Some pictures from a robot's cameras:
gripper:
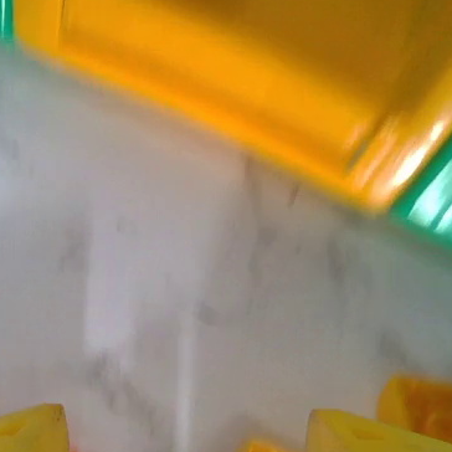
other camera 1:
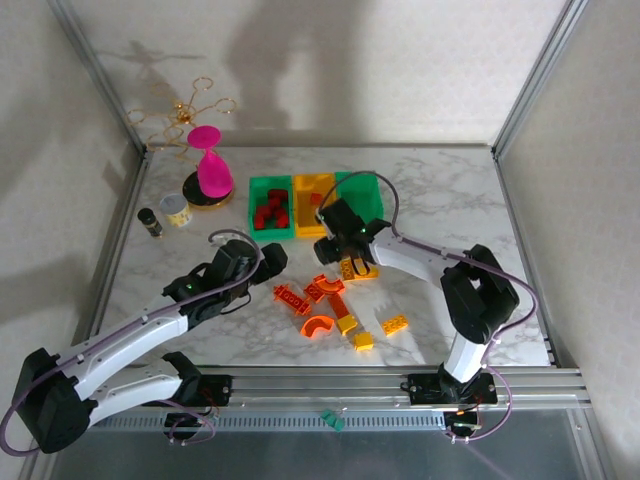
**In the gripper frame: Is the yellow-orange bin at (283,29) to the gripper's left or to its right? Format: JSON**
{"estimate": "right"}

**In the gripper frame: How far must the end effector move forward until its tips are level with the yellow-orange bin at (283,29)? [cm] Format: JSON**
{"estimate_cm": 11.7}

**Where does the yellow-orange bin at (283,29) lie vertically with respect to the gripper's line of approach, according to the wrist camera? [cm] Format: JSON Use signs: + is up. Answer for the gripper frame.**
{"up_cm": 6.9}

